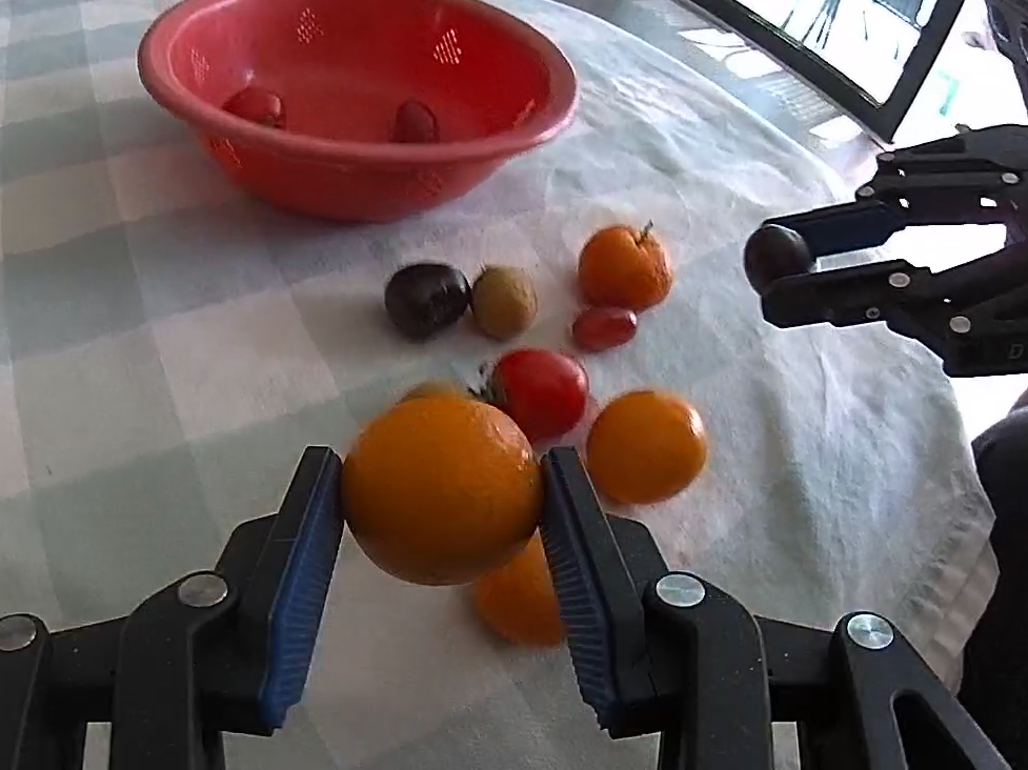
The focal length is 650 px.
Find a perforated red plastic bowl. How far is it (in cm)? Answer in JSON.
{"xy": [344, 47], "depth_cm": 35.5}
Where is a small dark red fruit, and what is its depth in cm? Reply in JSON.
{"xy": [602, 327], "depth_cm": 25.2}
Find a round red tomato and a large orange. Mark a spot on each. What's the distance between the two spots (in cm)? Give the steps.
Round red tomato: pixel (538, 389), depth ≈ 20.4 cm
Large orange: pixel (438, 480), depth ≈ 10.5 cm
Difference in the image plane ≈ 3.2 cm
Depth difference = 20.4 − 10.5 = 9.9 cm
Total distance = √(difference in the image plane² + depth difference²) = √(3.2² + 9.9²) = 10.4 cm
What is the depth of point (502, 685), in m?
0.159
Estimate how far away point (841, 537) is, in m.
0.207
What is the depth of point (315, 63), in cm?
35.2
